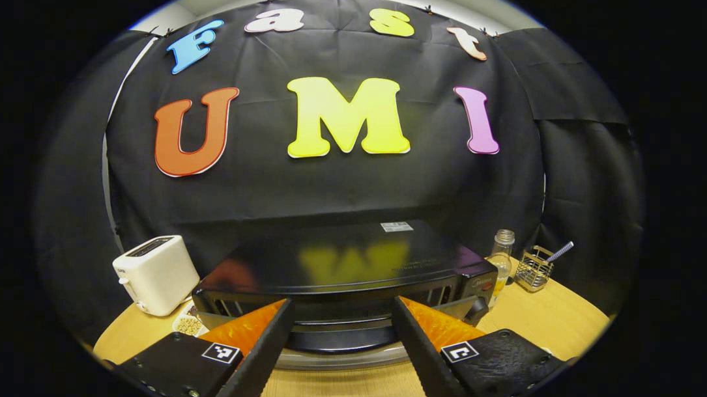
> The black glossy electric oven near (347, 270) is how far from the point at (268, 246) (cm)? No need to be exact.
13 cm
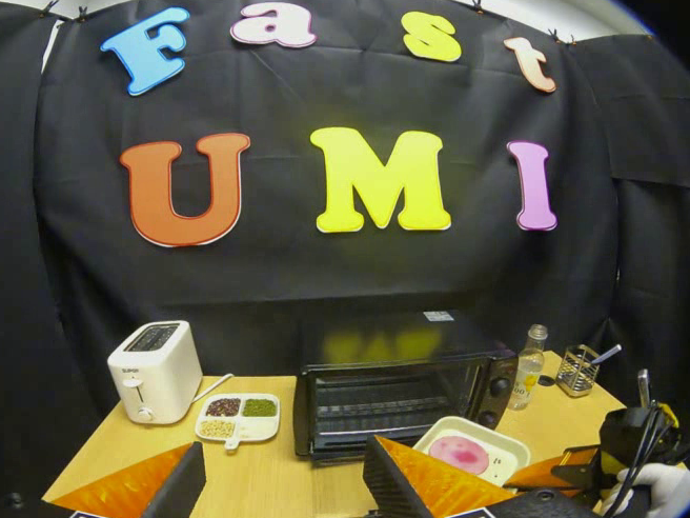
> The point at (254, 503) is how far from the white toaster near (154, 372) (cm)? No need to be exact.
30 cm
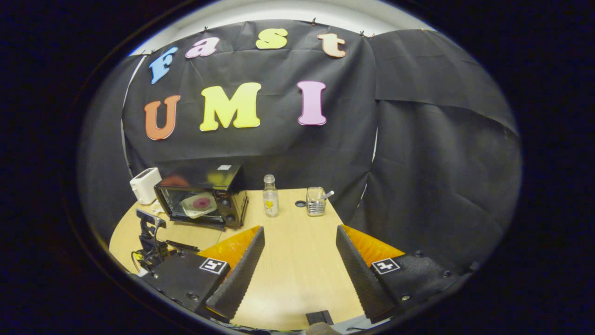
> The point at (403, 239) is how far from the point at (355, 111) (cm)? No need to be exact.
90 cm
